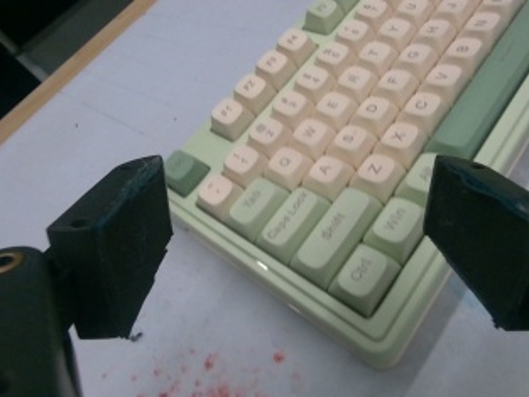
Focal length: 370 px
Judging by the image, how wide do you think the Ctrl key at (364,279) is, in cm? 1.6 cm
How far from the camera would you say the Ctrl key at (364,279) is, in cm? 12.8 cm
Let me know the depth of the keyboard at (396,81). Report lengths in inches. 6.7 in
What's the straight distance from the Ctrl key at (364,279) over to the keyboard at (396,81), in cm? 9.6 cm
